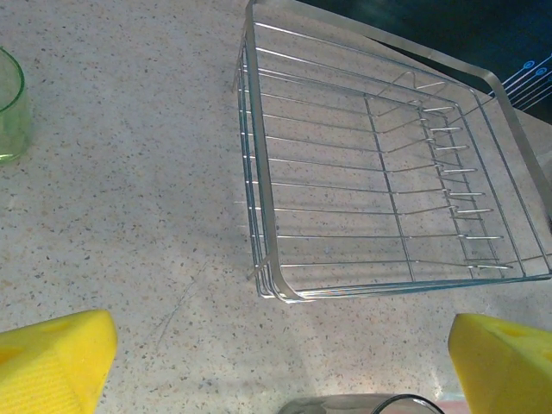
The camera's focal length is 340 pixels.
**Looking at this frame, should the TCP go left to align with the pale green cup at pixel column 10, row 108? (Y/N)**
Y

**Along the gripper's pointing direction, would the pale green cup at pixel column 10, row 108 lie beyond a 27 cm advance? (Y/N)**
N

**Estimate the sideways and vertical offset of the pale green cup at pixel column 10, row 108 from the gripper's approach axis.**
left by 19.0 cm, then up by 2.9 cm

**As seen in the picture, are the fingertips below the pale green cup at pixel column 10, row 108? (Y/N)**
Y

